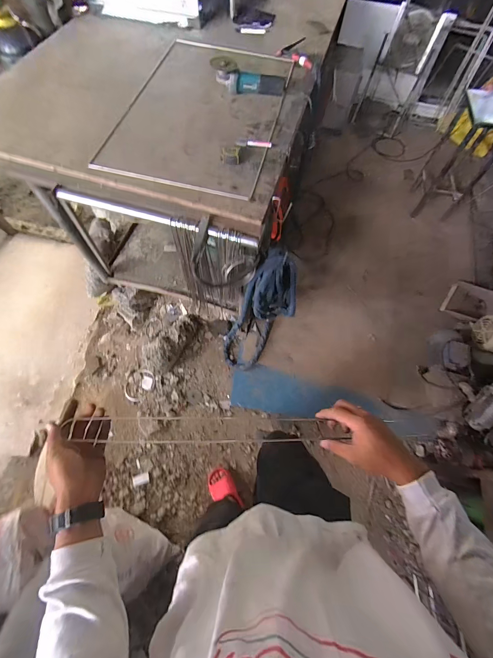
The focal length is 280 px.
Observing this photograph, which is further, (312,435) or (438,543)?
(312,435)

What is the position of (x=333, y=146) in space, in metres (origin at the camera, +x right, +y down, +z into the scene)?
(0.603, -1.259, 1.913)

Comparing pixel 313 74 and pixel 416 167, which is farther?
pixel 416 167

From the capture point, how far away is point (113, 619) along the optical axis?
33.7 centimetres

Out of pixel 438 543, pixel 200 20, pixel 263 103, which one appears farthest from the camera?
pixel 200 20

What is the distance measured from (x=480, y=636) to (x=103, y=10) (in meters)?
2.490

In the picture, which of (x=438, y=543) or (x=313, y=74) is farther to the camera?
(x=313, y=74)

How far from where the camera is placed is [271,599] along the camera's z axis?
0.904ft

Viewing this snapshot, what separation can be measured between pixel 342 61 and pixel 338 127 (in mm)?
376

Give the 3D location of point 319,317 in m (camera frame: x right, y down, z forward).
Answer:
(0.413, -0.067, 1.575)

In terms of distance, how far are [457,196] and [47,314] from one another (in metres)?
2.843

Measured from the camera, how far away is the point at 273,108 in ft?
3.603

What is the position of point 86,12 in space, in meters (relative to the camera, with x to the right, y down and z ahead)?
(-0.844, -1.670, 1.463)

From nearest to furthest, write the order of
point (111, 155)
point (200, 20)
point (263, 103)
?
point (111, 155) < point (263, 103) < point (200, 20)

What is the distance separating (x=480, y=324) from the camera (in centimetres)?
142.6

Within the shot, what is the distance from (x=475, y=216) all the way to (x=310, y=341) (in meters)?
1.706

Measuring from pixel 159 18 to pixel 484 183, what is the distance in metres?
2.294

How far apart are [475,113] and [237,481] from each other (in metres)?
2.226

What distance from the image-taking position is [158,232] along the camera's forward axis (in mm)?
1713

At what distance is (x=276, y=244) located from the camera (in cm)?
169.3

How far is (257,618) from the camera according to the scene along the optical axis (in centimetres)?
25.0

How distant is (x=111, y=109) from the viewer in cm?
106.9

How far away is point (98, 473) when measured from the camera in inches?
17.44
